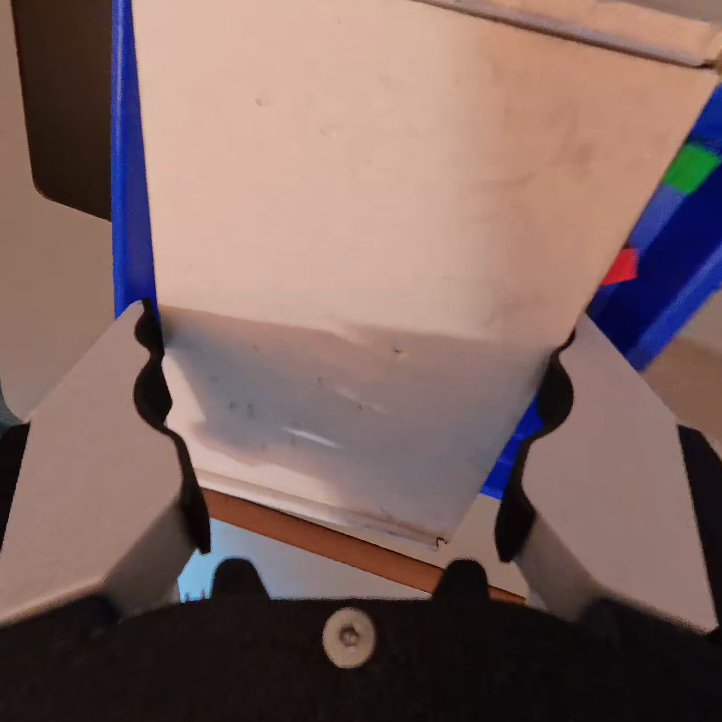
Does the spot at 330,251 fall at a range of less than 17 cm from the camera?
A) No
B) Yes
B

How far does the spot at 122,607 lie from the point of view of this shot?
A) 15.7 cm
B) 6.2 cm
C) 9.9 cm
B

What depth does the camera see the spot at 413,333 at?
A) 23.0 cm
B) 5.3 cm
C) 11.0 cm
C

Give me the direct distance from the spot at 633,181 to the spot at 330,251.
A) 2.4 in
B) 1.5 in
A

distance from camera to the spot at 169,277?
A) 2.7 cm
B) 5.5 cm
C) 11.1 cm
C

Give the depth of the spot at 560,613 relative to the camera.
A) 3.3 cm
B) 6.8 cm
B

